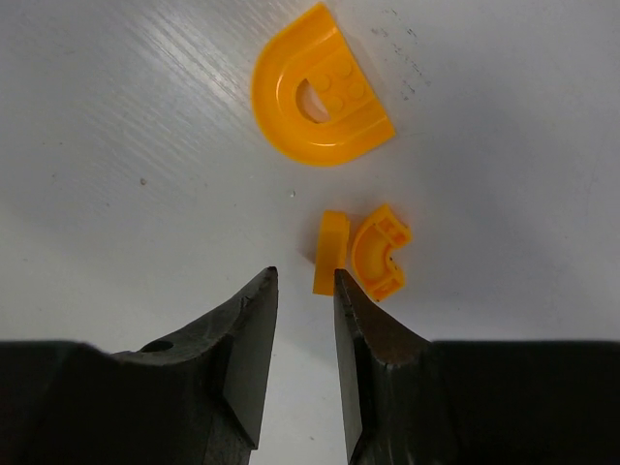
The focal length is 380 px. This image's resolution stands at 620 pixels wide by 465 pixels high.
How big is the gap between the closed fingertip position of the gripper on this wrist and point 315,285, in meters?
0.012

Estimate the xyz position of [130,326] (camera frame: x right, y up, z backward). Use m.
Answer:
(-0.102, -0.052, -0.205)

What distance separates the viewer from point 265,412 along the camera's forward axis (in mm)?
230

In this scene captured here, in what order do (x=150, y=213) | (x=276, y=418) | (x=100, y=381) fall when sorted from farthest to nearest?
(x=276, y=418) → (x=150, y=213) → (x=100, y=381)

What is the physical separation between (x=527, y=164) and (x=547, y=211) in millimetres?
22

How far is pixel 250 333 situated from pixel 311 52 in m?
0.088

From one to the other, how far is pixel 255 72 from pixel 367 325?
89 mm

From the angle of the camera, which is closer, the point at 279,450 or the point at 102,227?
the point at 102,227

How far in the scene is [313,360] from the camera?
0.202 m

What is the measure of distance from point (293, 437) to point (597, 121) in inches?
9.06

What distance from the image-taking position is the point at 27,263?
19.1cm

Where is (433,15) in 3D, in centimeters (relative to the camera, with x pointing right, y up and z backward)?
(3.6, 6.7, -11.8)

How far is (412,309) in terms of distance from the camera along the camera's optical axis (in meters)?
0.177

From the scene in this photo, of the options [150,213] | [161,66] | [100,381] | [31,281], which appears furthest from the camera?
[31,281]

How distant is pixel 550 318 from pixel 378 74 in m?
0.133

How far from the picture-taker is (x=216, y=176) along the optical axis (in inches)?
6.06

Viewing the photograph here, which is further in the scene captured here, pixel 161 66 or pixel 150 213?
pixel 150 213

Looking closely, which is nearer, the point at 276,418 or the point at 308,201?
the point at 308,201

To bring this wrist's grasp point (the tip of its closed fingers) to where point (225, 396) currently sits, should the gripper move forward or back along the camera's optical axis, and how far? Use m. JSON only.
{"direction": "back", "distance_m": 0.081}

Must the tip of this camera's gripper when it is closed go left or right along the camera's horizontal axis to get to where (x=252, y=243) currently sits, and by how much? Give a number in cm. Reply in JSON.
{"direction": "left", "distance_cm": 2.4}

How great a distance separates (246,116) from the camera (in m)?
0.140

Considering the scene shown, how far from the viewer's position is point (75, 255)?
0.184 meters

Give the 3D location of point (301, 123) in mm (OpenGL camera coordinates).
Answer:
(-6, 37, -133)

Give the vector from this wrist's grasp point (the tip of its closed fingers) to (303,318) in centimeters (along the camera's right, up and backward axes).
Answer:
(-0.2, -2.5, -3.8)

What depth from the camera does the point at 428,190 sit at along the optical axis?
147 millimetres

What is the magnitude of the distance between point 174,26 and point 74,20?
0.036 m

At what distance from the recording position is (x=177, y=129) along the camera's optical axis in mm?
146
